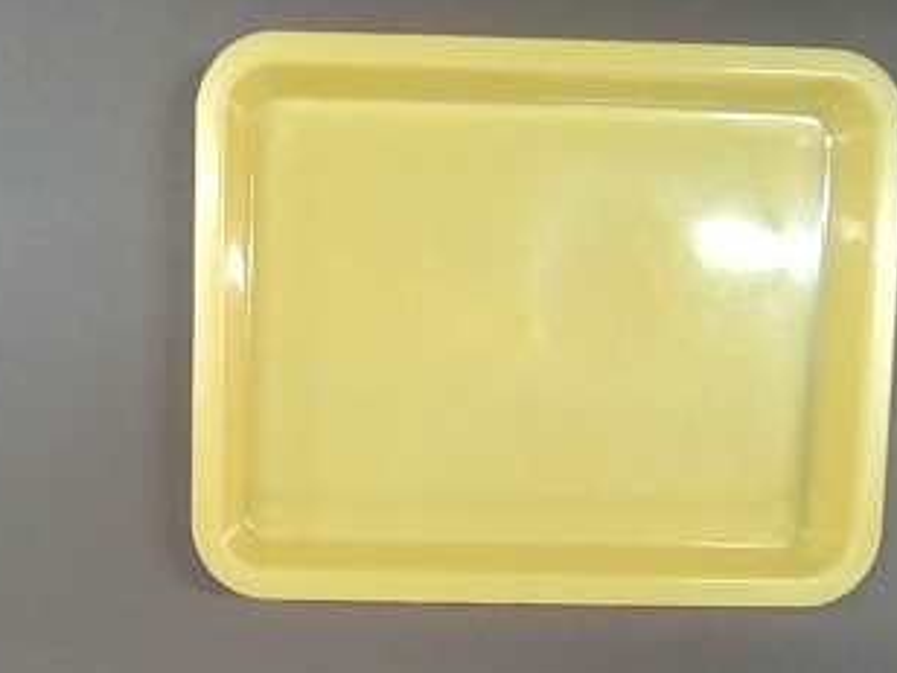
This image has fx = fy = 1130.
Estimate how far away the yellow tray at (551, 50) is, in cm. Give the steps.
Real span ≈ 33.6 cm
Edge pixels: (192, 314), (894, 328)
Span in the image = √((894 − 192)² + (328 − 314)²) = 702 px
Distance = focal length × real span ÷ span in the image = 1130 × 33.6 ÷ 702 = 54.1 cm
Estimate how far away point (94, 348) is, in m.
0.557
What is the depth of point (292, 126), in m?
0.548
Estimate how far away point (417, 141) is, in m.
0.550
